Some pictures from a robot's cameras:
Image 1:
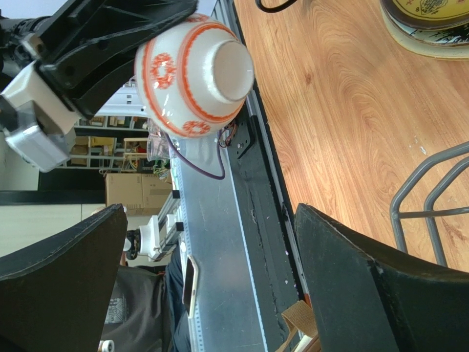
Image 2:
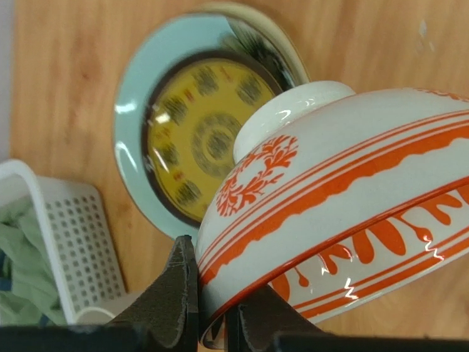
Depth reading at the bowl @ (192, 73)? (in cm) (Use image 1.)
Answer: Around 23.8 centimeters.
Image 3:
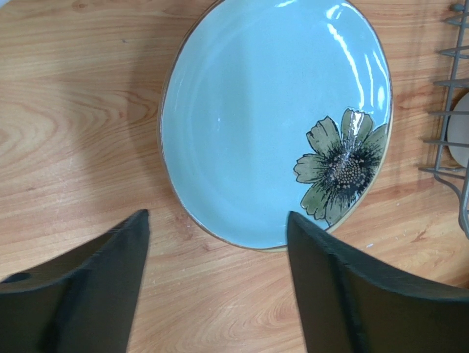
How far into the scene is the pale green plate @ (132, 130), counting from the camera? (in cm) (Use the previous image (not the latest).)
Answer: Approximately 38.5 centimeters.
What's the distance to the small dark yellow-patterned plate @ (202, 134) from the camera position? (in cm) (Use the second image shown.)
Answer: 36.0 centimeters, roughly.
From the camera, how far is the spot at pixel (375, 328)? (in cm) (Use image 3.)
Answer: I'd estimate 6.5 centimeters.
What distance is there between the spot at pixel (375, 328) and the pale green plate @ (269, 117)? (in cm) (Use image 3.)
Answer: Just about 20.2 centimeters.
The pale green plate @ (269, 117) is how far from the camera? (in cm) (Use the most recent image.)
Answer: About 25.1 centimeters.
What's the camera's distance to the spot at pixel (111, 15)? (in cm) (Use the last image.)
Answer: That's 21.1 centimeters.
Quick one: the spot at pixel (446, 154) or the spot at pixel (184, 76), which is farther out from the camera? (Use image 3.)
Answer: The spot at pixel (446, 154) sits farther back.
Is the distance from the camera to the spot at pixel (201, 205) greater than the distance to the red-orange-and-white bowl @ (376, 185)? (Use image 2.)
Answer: yes
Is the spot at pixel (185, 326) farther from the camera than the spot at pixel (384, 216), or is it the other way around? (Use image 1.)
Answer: The spot at pixel (185, 326).
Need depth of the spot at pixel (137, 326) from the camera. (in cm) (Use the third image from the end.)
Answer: Around 122.1 centimeters.
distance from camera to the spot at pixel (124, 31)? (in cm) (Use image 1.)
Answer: Looks like 23.7 centimeters.
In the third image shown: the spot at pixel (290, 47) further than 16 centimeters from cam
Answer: yes
